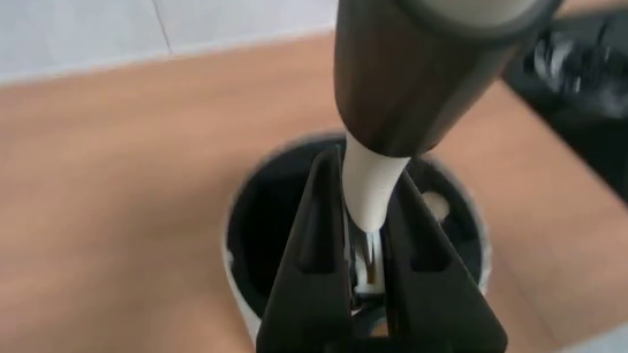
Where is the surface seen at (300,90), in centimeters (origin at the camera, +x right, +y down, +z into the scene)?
(-2.0, -13.1, 57.3)

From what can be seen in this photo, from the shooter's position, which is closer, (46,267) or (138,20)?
(46,267)

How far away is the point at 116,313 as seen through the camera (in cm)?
35.5

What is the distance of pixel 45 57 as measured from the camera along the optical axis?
598 mm

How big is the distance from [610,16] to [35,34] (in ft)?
3.567

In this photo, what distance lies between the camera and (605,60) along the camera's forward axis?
0.656 metres

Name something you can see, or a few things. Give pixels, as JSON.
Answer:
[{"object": "utensil", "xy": [423, 69]}]

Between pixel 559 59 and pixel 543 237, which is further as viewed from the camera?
pixel 559 59

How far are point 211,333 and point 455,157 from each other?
0.369 m

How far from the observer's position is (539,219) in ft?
1.454

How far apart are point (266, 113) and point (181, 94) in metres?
0.133

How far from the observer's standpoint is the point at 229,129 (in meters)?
0.513

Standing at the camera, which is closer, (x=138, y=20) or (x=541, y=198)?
(x=541, y=198)

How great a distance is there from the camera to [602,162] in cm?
51.0

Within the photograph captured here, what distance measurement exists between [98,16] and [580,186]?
0.739 metres

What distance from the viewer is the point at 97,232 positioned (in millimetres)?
407

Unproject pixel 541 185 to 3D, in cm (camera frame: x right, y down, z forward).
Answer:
(30.2, 1.2, 47.7)

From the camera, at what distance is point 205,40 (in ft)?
2.123
